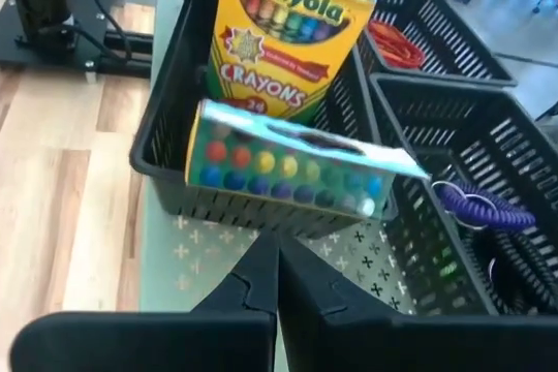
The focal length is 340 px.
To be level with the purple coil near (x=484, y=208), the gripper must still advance 0.081 m.
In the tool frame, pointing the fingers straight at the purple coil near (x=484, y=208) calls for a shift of 0.127 m to the right and 0.023 m down.
